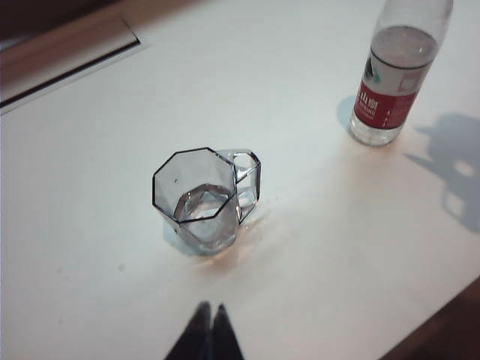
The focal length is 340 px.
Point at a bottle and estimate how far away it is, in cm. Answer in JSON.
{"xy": [394, 83], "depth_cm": 35.0}
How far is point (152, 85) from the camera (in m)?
0.526
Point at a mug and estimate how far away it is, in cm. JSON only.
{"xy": [204, 198], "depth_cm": 39.6}
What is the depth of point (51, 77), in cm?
55.2
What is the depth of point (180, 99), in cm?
50.8
